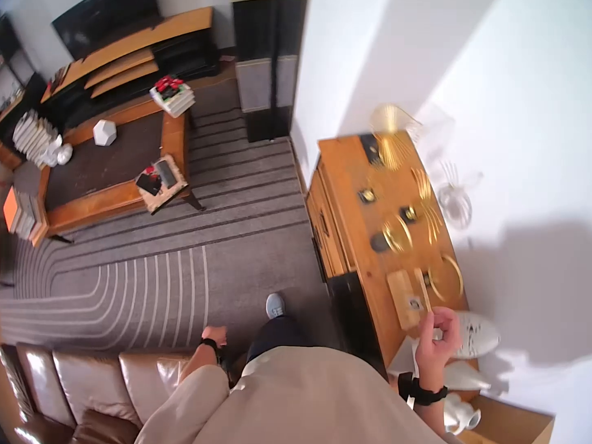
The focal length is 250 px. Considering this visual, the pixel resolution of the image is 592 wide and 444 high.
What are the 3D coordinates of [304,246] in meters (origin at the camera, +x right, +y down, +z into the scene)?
(0.053, 0.159, 1.636)

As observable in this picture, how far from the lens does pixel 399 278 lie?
78.0cm

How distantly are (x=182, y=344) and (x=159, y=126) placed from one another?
138.8 centimetres

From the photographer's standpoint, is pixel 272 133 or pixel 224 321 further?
pixel 272 133

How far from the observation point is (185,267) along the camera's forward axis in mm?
1535

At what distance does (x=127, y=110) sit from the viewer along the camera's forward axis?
1298 millimetres

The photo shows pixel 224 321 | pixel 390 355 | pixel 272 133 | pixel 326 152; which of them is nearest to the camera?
pixel 390 355

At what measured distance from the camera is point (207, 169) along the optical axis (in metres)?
1.66

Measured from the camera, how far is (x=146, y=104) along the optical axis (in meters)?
1.31

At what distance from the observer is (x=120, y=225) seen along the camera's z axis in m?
1.39

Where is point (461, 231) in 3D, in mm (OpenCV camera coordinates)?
(610, 40, 782)

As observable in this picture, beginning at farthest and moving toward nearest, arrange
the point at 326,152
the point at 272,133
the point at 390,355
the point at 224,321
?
the point at 272,133 > the point at 224,321 > the point at 326,152 > the point at 390,355

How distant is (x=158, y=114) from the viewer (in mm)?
1322

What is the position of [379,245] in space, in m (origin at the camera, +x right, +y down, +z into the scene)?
(0.272, 0.077, 0.788)

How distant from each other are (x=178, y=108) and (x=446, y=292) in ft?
5.28

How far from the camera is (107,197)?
43.24 inches

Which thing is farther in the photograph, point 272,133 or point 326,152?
point 272,133

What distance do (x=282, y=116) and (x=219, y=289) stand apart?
3.971 feet

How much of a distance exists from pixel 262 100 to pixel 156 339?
1.68m

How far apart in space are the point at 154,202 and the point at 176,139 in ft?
1.31

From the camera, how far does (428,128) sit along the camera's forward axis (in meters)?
0.82

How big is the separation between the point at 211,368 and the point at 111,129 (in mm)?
1509
